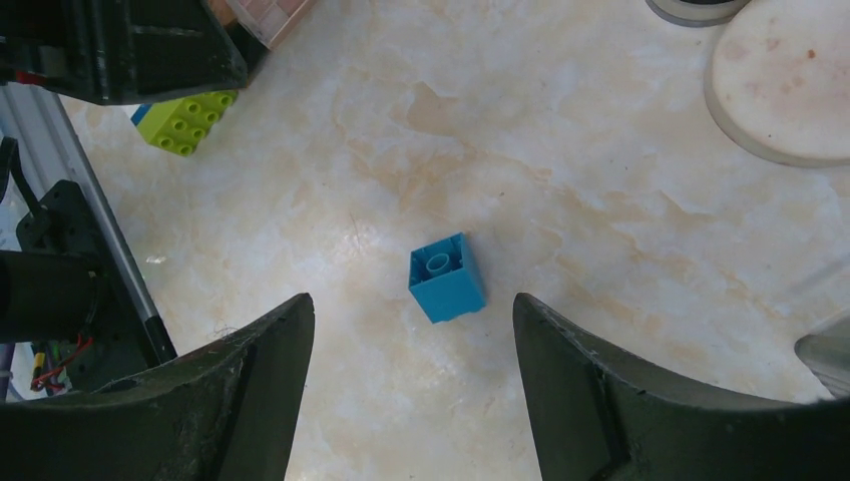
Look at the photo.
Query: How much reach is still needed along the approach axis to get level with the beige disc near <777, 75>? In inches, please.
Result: About 4.0 inches.
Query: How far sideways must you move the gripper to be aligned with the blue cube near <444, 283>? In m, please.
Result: About 0.014 meters right, I think.
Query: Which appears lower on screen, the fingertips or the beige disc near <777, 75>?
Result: In the shot, the fingertips appear lower than the beige disc near <777, 75>.
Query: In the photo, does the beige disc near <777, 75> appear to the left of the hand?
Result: no
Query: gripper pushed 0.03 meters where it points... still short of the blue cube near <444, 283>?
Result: yes
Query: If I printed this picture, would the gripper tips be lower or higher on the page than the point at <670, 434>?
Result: The gripper tips are higher in the picture.
